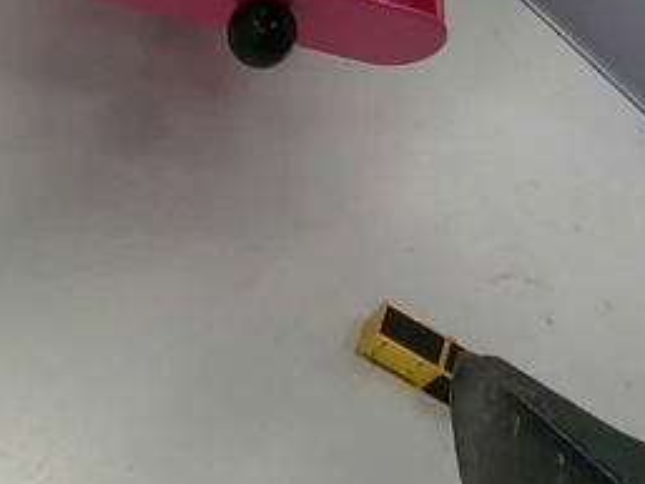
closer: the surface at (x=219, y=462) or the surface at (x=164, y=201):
the surface at (x=219, y=462)
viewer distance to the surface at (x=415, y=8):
439 millimeters
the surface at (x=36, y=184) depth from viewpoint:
462 millimeters
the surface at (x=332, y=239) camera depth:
529 millimeters
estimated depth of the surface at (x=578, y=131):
684 millimeters
